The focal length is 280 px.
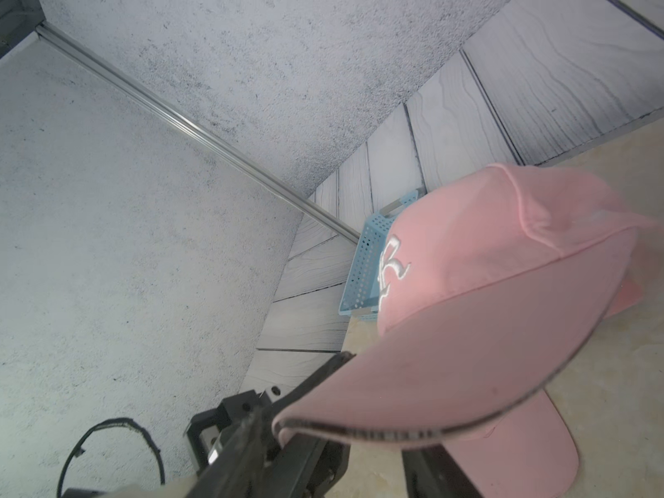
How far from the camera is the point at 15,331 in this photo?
513mm

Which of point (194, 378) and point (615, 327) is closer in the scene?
point (615, 327)

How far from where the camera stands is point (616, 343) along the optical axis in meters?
0.307

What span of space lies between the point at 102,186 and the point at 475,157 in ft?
2.649

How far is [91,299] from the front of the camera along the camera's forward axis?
58.0cm

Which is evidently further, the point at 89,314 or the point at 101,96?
the point at 101,96

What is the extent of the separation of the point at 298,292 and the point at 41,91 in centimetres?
72.2

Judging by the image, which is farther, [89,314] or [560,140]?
[89,314]

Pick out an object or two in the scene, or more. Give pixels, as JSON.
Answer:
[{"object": "cap", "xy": [480, 279]}]

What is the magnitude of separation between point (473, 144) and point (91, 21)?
2.771 feet

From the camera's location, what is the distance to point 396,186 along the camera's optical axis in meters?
0.700

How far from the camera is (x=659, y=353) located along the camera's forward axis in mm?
276

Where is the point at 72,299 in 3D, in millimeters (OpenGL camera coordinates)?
(-529, -96, -566)

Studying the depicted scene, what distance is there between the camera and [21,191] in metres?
0.571

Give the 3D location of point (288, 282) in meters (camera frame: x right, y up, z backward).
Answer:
(-0.128, -0.095, -0.815)

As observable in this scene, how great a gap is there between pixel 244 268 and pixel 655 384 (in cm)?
75.6

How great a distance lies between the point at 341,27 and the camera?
0.516 m

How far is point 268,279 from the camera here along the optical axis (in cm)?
79.4
